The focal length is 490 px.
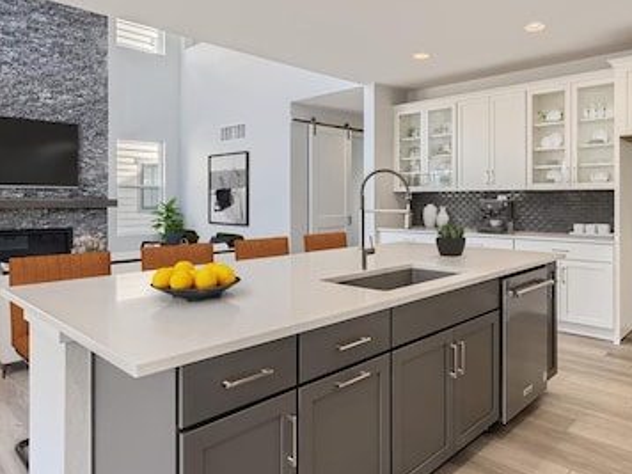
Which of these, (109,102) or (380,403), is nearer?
(380,403)

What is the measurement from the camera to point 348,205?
7567 millimetres

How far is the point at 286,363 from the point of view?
1521 millimetres

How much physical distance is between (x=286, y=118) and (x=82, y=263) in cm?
459

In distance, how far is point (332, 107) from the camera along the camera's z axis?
7089 millimetres

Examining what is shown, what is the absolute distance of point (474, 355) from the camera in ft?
7.65

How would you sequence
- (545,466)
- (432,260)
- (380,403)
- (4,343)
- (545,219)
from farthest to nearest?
(545,219), (4,343), (432,260), (545,466), (380,403)

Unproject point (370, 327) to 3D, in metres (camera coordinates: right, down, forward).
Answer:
(0.21, 0.33, 1.80)

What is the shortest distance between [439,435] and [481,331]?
1.75 ft

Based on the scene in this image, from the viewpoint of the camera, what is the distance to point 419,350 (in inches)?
79.2

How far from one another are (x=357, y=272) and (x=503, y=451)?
1.16m

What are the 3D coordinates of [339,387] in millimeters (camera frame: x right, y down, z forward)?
(90, 507, 1687)

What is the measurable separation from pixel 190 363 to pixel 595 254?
3.93 meters

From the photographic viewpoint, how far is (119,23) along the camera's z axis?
8.62 metres

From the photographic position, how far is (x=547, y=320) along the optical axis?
2.90 m

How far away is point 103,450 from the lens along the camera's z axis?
5.43 feet

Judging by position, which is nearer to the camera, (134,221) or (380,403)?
(380,403)

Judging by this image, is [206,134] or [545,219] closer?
[545,219]

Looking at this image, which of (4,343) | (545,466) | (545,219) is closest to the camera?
(545,466)

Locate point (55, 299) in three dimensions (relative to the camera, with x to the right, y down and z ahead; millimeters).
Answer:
(-917, 215, 1873)

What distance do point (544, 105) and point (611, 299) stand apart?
1969mm

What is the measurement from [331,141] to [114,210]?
3892mm

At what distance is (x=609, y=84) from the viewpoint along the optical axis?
4.04 metres
